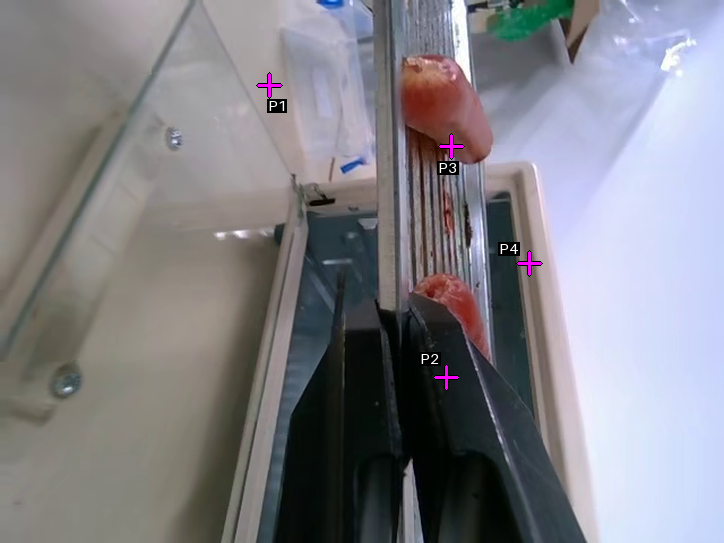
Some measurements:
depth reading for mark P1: 38.2 centimeters
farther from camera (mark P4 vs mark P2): mark P4
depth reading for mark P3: 13.4 centimeters
